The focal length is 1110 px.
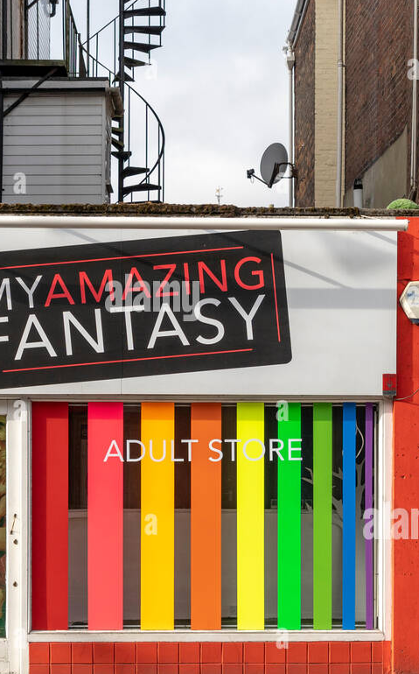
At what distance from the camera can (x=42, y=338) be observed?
1016 cm

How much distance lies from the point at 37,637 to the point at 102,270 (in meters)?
3.40

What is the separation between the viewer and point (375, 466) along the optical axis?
10.6 meters

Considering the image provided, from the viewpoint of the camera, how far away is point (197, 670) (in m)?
10.2

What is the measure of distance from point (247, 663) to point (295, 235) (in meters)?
3.98

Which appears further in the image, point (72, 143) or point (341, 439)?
point (72, 143)

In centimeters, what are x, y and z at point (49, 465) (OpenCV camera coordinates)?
(-148, 119, 1022)

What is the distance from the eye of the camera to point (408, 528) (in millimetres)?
10419

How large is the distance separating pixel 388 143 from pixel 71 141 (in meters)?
5.41

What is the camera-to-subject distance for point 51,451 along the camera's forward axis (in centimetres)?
1023

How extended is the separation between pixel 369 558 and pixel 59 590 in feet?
9.59

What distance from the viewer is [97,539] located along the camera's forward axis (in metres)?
10.3

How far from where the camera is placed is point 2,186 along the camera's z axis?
57.6 feet

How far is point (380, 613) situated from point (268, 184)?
679 cm

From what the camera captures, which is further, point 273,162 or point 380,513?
point 273,162

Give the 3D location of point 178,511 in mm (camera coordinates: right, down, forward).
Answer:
(-287, 1630, 10364)

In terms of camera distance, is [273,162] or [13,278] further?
[273,162]

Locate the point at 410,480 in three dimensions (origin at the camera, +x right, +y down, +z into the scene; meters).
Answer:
(1.87, 1.34, 10.42)

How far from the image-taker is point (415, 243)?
413 inches

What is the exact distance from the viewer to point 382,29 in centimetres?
1531

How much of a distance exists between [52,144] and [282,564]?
9510 mm
